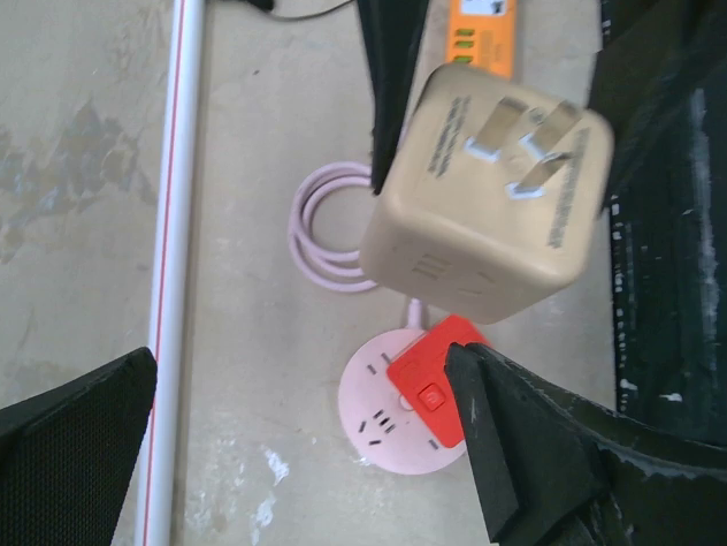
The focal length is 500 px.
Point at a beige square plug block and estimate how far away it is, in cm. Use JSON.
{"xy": [477, 237], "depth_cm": 12.7}
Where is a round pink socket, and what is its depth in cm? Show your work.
Position in the image: (392, 439)
Opposite edges: (368, 341), (417, 474)
Apparent size = sqrt((417 - 368)^2 + (474 - 341)^2) = 142 px
True size: about 9.7 cm
Depth = focal length * true size / apparent size = 500 * 9.7 / 142 = 34.2 cm
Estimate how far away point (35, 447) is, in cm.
7.7
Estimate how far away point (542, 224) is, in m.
0.13
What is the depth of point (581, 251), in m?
0.13
